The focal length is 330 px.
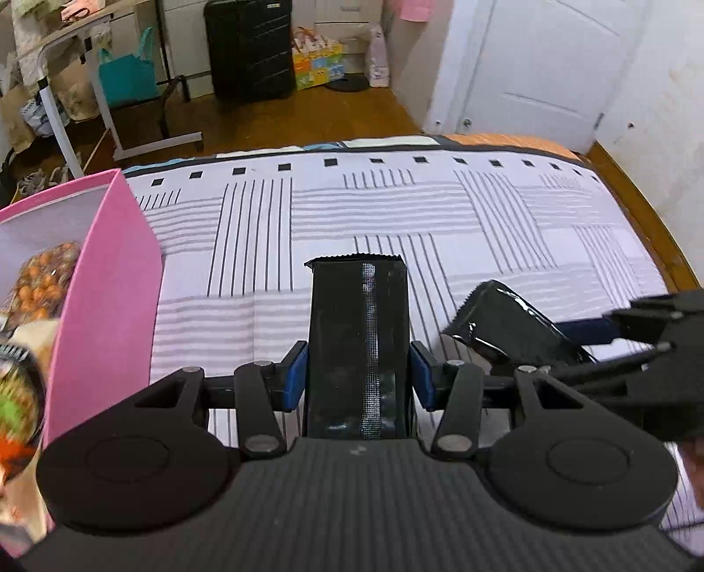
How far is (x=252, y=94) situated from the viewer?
1.237 meters

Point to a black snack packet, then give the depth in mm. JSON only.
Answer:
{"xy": [359, 317], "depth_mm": 148}

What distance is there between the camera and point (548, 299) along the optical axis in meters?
0.278

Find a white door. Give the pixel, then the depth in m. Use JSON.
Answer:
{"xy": [537, 66], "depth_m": 0.961}

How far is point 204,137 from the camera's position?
1115 mm

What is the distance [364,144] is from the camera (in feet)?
1.372

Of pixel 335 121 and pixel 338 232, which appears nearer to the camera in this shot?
pixel 338 232

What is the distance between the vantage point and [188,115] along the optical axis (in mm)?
1214

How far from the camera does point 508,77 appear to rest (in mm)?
1011

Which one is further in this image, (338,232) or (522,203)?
(522,203)

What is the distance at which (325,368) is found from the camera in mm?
135

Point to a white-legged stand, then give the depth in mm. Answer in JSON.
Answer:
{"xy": [108, 117], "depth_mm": 826}

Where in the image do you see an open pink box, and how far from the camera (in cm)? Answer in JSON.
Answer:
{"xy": [110, 282], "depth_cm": 17.8}

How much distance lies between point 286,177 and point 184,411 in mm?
322

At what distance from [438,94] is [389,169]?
3.061 ft

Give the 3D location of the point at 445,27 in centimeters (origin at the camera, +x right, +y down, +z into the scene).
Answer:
(30.7, -84.2, 87.2)

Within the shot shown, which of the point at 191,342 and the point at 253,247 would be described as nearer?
the point at 191,342

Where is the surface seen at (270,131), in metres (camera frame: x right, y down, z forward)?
(-0.328, -0.542, 1.160)

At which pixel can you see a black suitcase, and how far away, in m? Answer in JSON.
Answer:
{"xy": [251, 49], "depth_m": 1.056}

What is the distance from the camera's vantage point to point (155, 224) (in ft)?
0.999

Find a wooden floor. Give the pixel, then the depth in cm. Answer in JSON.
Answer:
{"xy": [308, 115], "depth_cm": 124.9}

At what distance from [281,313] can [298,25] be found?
5.057ft

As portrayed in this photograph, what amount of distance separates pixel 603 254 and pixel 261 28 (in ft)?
4.386
